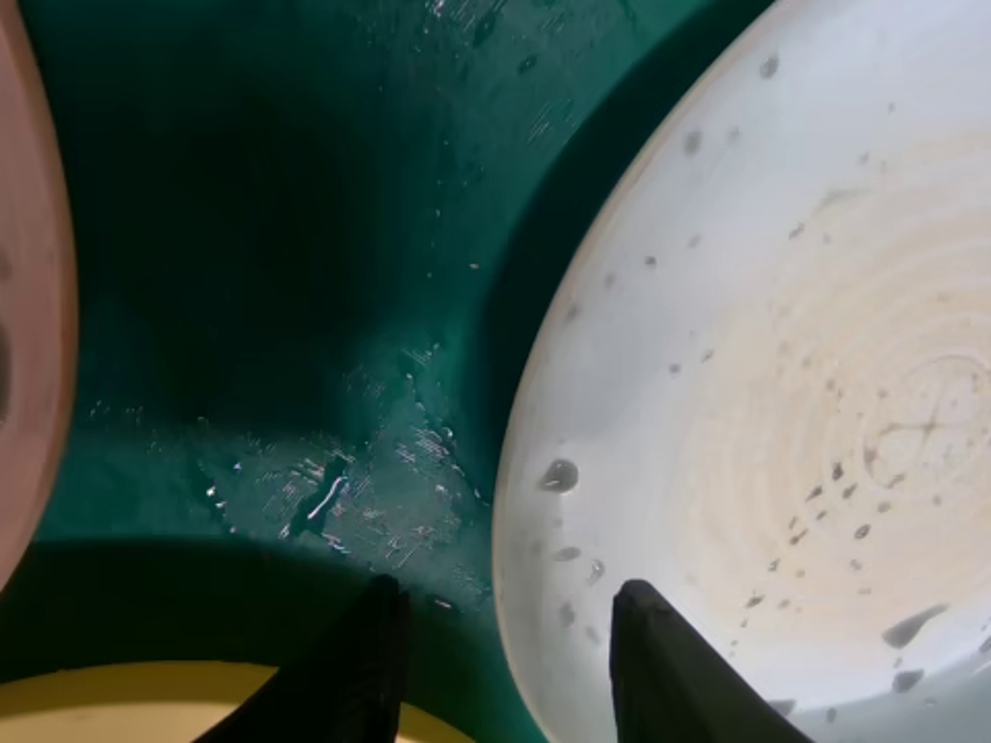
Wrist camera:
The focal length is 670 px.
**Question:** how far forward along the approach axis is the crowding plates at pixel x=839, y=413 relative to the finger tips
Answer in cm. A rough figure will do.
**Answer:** 4 centimetres

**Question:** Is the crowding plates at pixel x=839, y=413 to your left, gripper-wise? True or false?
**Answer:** false

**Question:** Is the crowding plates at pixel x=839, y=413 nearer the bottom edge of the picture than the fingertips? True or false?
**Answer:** false

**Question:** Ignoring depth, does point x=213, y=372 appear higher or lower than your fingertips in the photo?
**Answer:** higher

